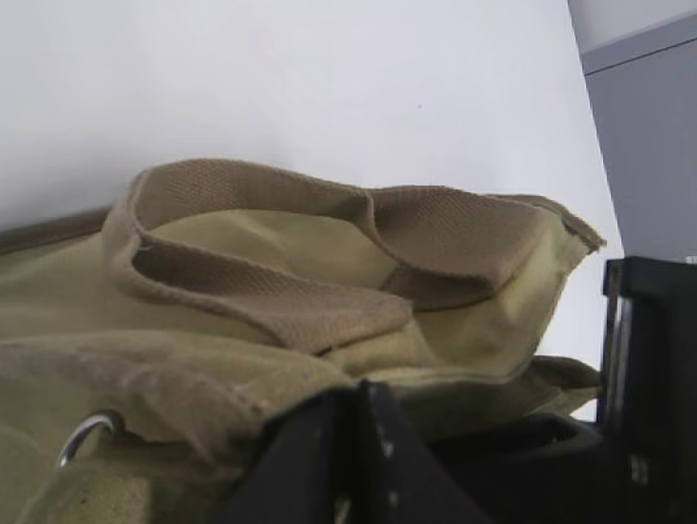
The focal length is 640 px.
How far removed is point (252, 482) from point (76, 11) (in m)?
0.306

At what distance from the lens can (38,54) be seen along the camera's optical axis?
0.303 meters

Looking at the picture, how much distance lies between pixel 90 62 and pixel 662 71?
1.051 metres

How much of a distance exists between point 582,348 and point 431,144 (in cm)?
27.0

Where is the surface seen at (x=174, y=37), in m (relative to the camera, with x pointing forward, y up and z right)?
(0.355, 0.124, -0.097)

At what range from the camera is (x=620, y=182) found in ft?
3.929

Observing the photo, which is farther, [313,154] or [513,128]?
[513,128]

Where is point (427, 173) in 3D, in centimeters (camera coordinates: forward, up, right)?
(49.5, 6.8, 6.1)

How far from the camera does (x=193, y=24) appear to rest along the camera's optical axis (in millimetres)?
364

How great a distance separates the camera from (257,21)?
1.300 ft

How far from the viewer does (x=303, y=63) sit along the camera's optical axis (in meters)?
0.419

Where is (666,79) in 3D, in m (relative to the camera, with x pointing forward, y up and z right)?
(1.107, 0.309, 0.536)

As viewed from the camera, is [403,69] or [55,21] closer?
[55,21]

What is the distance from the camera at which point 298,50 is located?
16.41 inches

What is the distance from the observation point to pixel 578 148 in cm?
66.9

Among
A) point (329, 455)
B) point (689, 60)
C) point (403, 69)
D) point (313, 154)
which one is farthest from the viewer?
point (689, 60)

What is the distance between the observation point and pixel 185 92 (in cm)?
35.6

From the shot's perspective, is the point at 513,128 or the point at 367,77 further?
the point at 513,128

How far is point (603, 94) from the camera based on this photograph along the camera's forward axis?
1.181 meters

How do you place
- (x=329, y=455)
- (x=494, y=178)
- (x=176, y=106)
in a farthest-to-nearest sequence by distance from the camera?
(x=494, y=178) → (x=176, y=106) → (x=329, y=455)

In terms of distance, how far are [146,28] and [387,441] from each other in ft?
1.028

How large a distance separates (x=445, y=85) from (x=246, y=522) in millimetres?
490

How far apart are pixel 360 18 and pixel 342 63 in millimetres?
42
